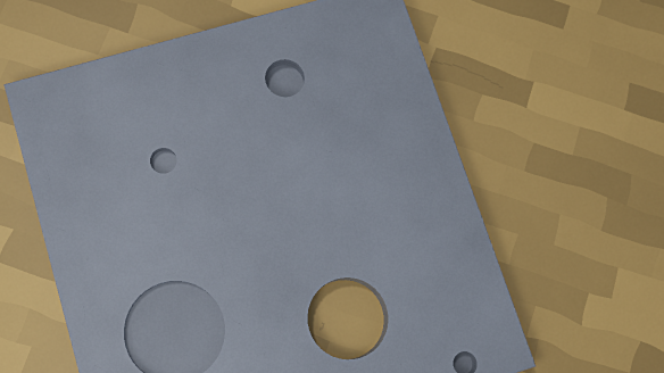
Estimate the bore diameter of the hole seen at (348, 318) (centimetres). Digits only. 3.5
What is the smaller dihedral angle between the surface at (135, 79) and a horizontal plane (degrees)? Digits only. 0
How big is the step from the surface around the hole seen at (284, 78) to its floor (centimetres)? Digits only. 0.8
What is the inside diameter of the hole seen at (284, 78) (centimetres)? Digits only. 1.8
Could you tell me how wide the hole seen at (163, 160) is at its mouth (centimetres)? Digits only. 1.2
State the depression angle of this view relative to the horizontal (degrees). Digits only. 76
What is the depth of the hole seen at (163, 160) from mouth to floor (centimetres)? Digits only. 0.5
